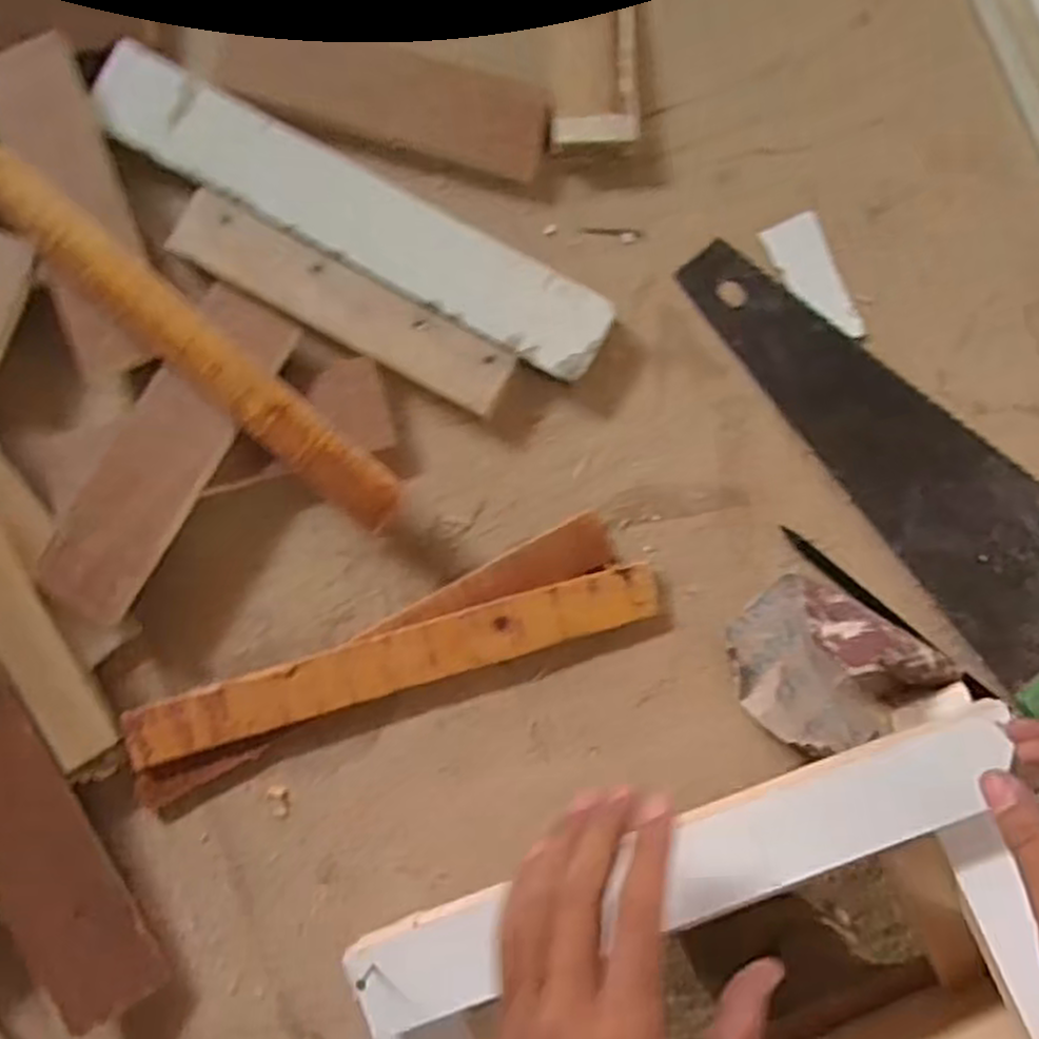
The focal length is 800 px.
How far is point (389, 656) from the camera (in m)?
0.441
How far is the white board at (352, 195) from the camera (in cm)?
45.9
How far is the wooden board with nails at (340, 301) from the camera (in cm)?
45.5
